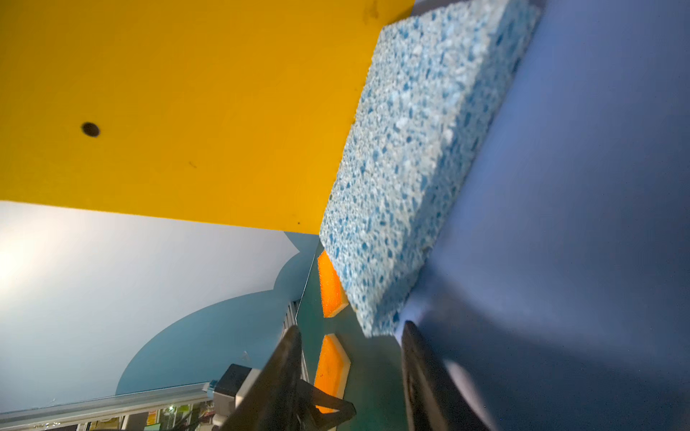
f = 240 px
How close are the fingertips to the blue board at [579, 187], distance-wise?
8.6 cm.
